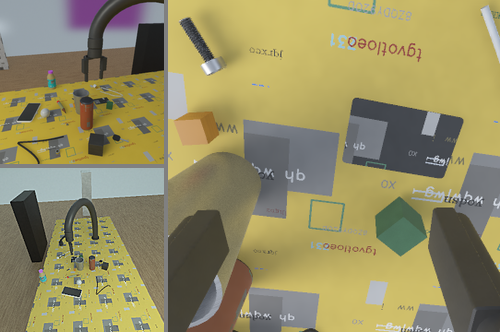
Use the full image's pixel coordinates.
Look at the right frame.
finger alignment to the bolt:
0.088 m to the left and 0.052 m up.
lateral gap from the fingertips to the cube at (x=196, y=128):
0.101 m to the left.
the card left-right offset from the gripper axis:
0.045 m to the right.
depth reading for the block at (x=399, y=227):
0.236 m.
